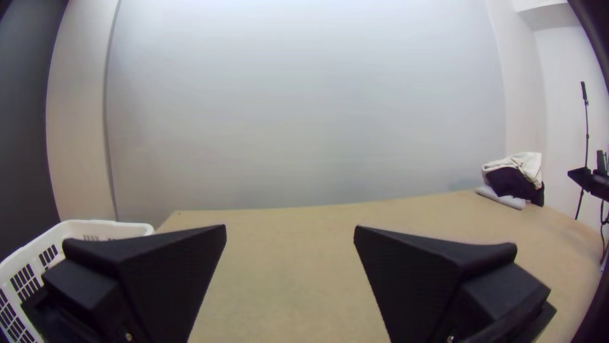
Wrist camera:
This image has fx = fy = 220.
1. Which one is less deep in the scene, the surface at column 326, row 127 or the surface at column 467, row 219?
Of the surface at column 326, row 127 and the surface at column 467, row 219, the lower depth value goes to the surface at column 467, row 219.
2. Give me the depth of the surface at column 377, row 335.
The distance from the camera to the surface at column 377, row 335 is 6 inches.
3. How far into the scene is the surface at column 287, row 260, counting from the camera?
In camera coordinates, the surface at column 287, row 260 has a depth of 12 inches.
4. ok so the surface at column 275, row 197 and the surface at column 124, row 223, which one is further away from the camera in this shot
Of the surface at column 275, row 197 and the surface at column 124, row 223, the one farther from the camera is the surface at column 275, row 197.
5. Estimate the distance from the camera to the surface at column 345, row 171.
The surface at column 345, row 171 has a depth from the camera of 27 inches.
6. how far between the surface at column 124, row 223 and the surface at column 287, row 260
The real-world distance between the surface at column 124, row 223 and the surface at column 287, row 260 is approximately 16 inches.
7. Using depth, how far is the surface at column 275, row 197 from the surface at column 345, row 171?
The distance separating the surface at column 275, row 197 and the surface at column 345, row 171 is roughly 10 inches.
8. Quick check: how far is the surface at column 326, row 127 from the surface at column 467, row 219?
Measured in 3D, the distance from the surface at column 326, row 127 to the surface at column 467, row 219 is 19 inches.
